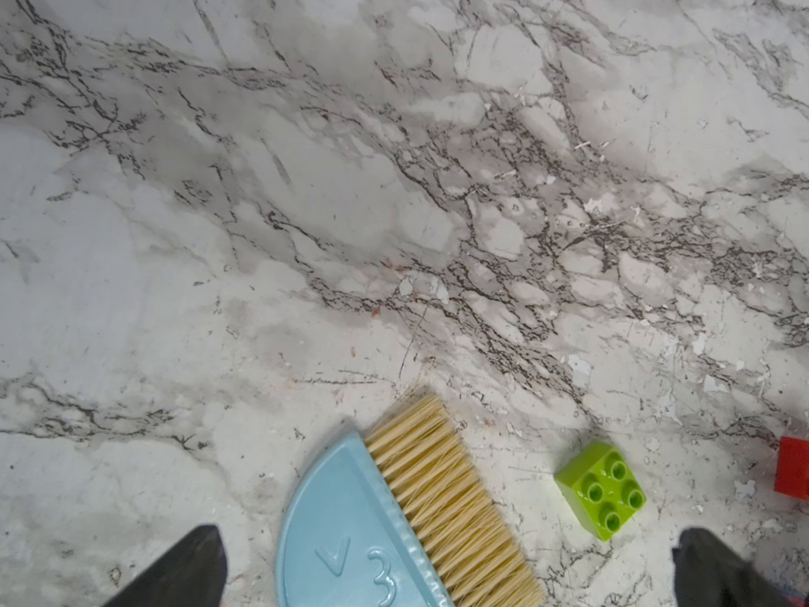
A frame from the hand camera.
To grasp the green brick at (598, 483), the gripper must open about 3.5 cm.
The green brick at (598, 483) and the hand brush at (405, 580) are 10.2 cm apart.
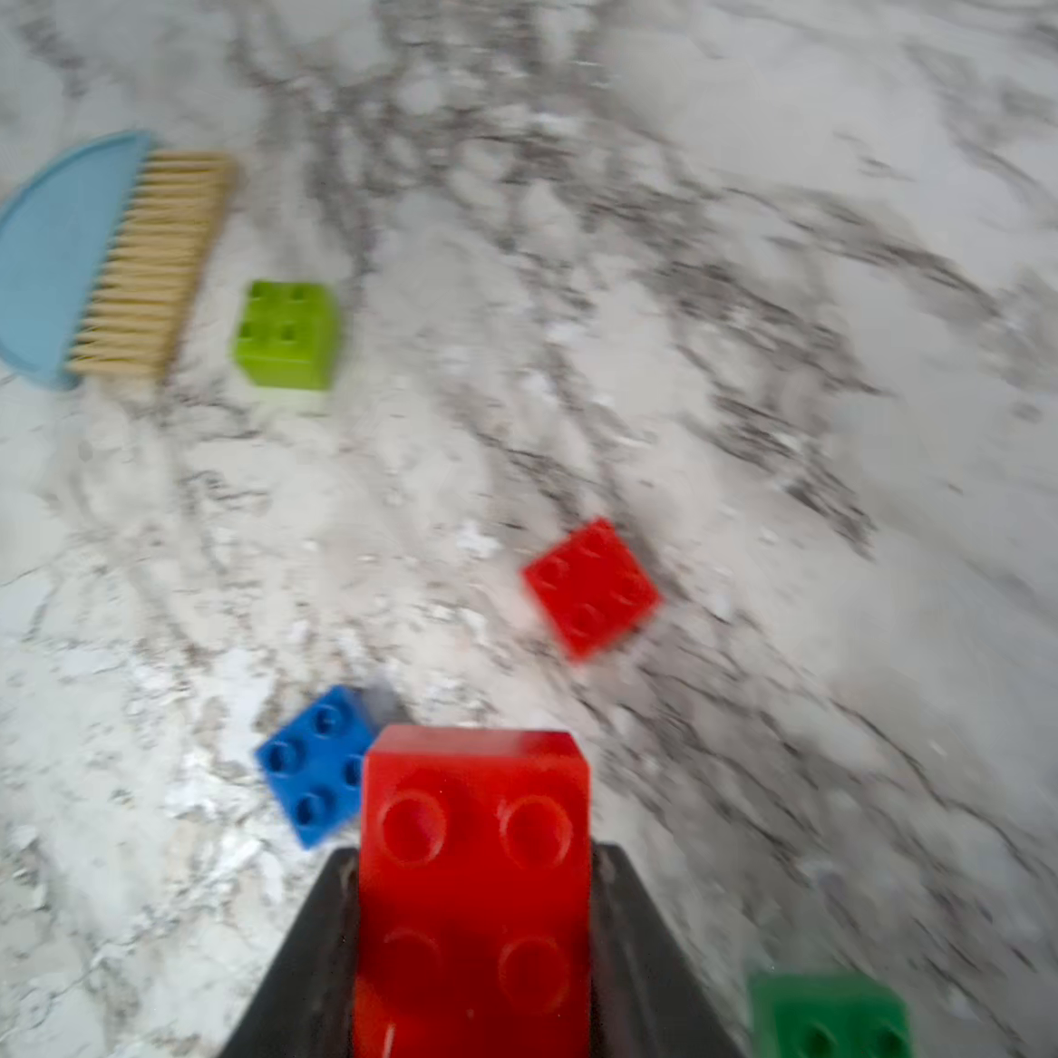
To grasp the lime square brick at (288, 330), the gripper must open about 3.7 cm.
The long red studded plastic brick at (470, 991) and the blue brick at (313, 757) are 10.4 cm apart.
